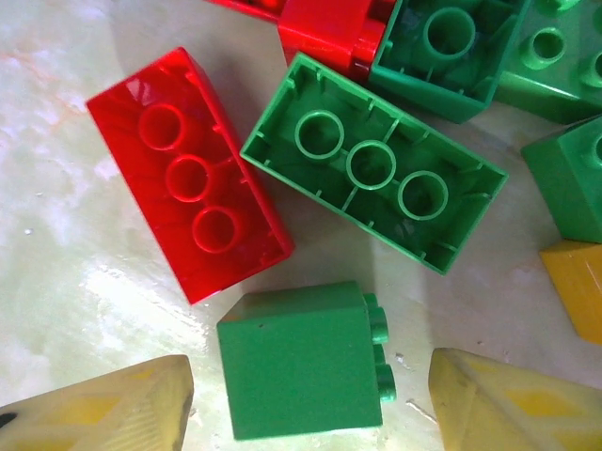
<question>Give me the depth of the red brick at x=189, y=173. [centimetres] Number only.</question>
<answer>10.4</answer>
<question>what depth is the spot at x=36, y=28 at
[centimetres] Number only.</question>
<answer>12.3</answer>
<question>Now determine: the spot at x=156, y=86 or the spot at x=544, y=410, which is farther from the camera?</question>
<answer>spot at x=156, y=86</answer>
<question>I want to know how far the upturned green brick at x=375, y=163 is from the camera. [centimetres] Number only.</question>
<answer>10.3</answer>
<question>How far from the camera would you say the spot at x=465, y=286 is, in centimetres? Number only.</question>
<answer>11.9</answer>
